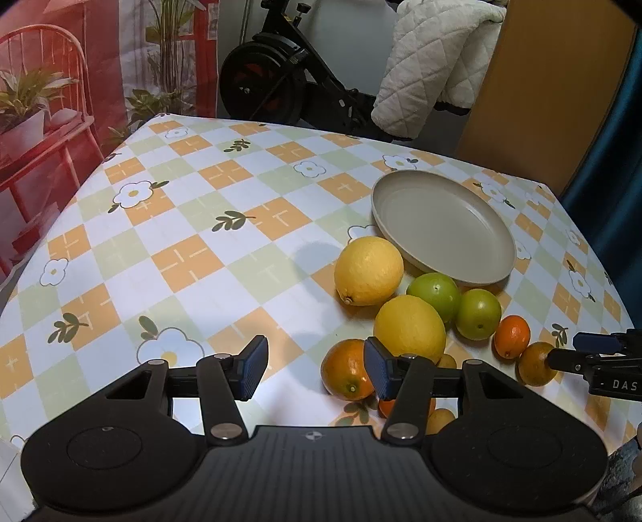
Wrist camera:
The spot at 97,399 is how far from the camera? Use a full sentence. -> The spot at 97,399 sits 6.1 centimetres from the camera.
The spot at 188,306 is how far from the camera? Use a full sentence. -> The spot at 188,306 sits 24.1 centimetres from the camera.
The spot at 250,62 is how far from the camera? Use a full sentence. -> The spot at 250,62 sits 103.8 centimetres from the camera.
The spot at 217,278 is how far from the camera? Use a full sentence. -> The spot at 217,278 sits 26.3 centimetres from the camera.
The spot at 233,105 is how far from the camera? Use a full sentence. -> The spot at 233,105 sits 122.9 centimetres from the camera.
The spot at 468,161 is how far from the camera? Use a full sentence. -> The spot at 468,161 sits 66.4 centimetres from the camera.
